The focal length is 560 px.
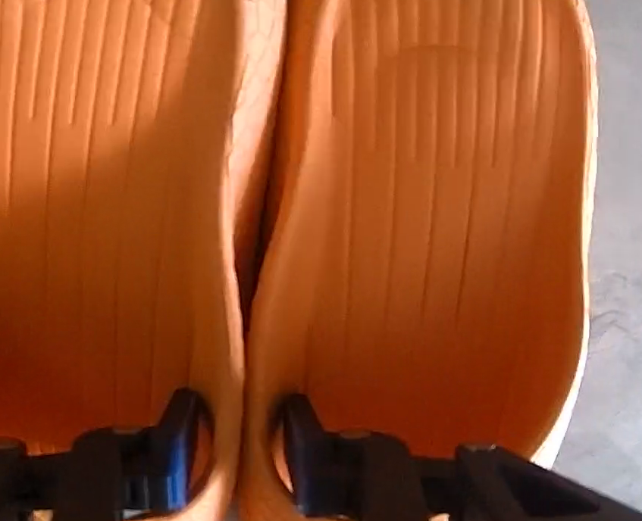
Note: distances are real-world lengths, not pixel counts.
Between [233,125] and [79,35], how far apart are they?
0.05 metres

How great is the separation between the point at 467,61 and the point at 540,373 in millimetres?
83

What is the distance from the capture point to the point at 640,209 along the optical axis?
218 mm

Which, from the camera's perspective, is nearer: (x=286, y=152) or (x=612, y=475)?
(x=286, y=152)

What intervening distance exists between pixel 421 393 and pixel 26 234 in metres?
0.11

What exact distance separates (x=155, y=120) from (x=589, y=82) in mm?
112

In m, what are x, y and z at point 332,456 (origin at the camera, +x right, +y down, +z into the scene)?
(0.003, 0.036, 0.101)

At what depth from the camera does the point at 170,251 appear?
0.13 metres

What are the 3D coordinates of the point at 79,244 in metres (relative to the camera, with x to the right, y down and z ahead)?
(-0.061, -0.004, 0.134)

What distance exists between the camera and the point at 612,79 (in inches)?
7.75

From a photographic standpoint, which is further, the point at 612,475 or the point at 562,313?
the point at 612,475

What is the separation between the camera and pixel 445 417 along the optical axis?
148 millimetres

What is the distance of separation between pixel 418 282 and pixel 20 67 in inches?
4.54

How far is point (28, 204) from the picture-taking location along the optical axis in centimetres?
13.0

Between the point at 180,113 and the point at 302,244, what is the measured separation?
43mm

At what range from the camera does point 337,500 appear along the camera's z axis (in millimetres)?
98

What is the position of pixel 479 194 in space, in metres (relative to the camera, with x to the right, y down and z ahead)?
(0.041, -0.017, 0.141)

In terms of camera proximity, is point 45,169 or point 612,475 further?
point 612,475

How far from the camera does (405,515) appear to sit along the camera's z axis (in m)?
0.07

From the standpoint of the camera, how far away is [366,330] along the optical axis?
0.15m

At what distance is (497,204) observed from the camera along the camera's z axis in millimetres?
142
